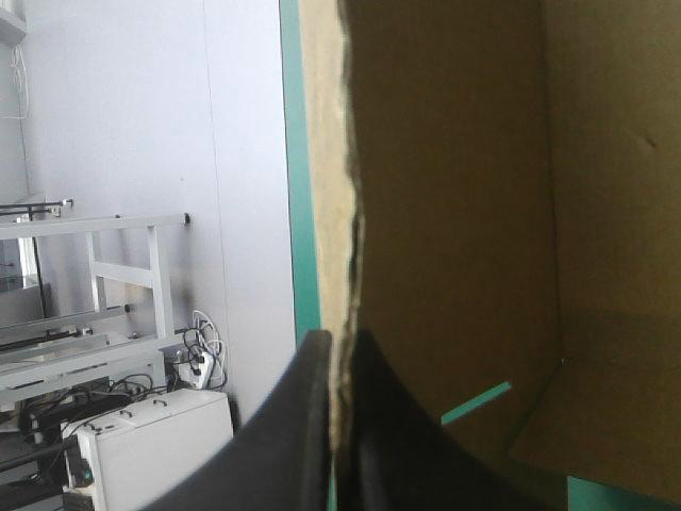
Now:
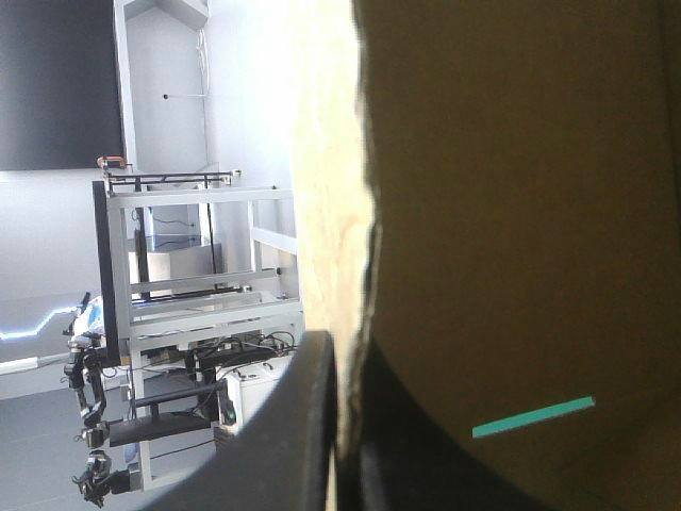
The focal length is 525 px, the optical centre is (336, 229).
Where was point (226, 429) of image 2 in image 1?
[79, 492]
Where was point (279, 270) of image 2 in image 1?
[127, 308]
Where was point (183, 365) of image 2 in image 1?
[12, 428]
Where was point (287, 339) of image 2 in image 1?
[144, 381]
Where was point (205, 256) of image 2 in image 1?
[32, 298]
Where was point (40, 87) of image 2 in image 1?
out of view
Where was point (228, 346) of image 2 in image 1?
[70, 399]
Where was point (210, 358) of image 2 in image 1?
[50, 415]
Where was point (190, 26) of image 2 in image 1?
[3, 41]
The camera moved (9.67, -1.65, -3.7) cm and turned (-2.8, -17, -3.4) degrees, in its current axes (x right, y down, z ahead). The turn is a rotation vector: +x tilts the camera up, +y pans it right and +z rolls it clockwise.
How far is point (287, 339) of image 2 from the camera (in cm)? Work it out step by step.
In image 1: (144, 381)
Lens distortion: small
With the camera's turn undone = (144, 381) rotated by (2.8, 17, 3.4) degrees = (302, 339)
Disparity in x = 302 - 287 = 15 px
Pixels from centre = 302 - 336 = -34 px
Depth = (focal length * move right - pixels from centre * move ahead) / disparity = (525 * 9.67 - (-34) * (-3.7)) / 15 = (5076.75 - 125.8) / 15 = 4950.95 / 15 = 330.1 cm
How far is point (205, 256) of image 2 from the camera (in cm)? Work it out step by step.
In image 1: (32, 298)
Lens distortion: small
With the camera's turn undone = (32, 298) rotated by (2.8, 17, 3.4) degrees = (213, 254)
Disparity in x = 213 - 205 = 8 px, too small to triangulate
Estimated depth ~ 435.3 cm
